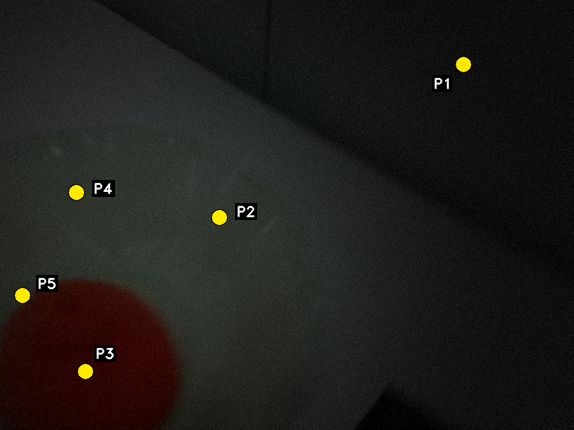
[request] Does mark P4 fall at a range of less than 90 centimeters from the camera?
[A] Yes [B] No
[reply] [A] Yes
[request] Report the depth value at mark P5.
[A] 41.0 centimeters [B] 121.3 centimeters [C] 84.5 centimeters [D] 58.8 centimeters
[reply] [A] 41.0 centimeters
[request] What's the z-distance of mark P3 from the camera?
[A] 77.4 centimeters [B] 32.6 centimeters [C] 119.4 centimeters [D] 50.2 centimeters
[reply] [B] 32.6 centimeters
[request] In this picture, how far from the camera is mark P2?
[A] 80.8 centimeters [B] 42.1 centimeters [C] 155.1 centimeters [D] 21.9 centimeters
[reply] [B] 42.1 centimeters
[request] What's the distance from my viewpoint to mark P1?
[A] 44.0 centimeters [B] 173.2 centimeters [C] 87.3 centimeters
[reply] [A] 44.0 centimeters
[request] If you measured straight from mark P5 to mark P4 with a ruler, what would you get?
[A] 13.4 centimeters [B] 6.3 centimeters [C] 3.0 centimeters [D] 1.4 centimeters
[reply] [B] 6.3 centimeters
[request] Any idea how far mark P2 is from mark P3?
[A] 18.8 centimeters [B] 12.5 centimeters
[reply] [B] 12.5 centimeters
